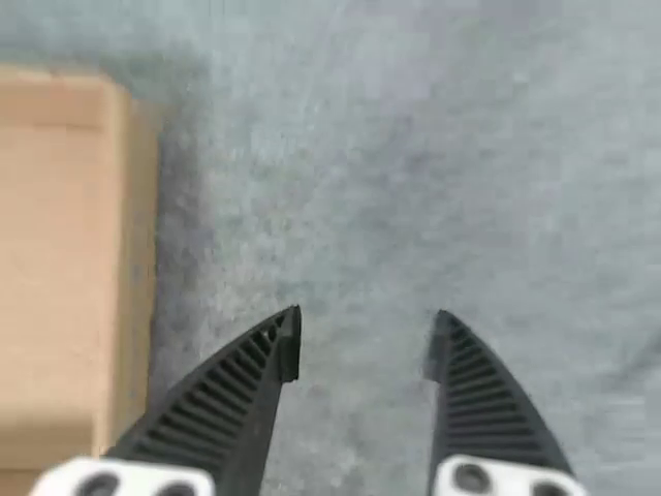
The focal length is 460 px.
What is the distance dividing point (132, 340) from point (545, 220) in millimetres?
196

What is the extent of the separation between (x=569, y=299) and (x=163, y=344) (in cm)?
19.8

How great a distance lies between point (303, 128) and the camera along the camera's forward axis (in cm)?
22.2

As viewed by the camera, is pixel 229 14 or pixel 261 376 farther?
pixel 229 14

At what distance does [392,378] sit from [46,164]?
0.614ft

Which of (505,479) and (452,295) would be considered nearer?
(505,479)

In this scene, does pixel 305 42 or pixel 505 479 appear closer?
pixel 505 479

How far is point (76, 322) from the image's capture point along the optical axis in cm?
21.1

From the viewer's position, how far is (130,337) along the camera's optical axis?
0.573 ft

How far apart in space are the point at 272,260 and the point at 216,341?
45 millimetres

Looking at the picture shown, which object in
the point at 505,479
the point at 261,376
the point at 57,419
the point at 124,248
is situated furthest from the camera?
the point at 57,419

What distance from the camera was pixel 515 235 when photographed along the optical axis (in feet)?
0.758

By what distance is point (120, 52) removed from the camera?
0.215 m

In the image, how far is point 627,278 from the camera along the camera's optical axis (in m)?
0.238

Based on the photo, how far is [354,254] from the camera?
22.5 centimetres

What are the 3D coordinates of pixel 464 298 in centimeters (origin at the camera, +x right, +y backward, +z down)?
(6.1, -22.9, 2.4)

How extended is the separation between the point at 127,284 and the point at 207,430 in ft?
0.320

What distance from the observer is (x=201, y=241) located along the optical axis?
0.711 feet

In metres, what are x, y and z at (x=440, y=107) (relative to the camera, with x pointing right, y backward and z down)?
(0.049, -0.228, -0.069)

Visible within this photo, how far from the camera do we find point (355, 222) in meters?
0.224

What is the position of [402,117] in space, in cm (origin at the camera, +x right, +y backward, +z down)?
(3.0, -22.6, -6.4)

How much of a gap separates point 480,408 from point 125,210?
0.133 meters

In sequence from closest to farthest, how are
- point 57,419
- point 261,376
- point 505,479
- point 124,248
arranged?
point 505,479, point 261,376, point 124,248, point 57,419
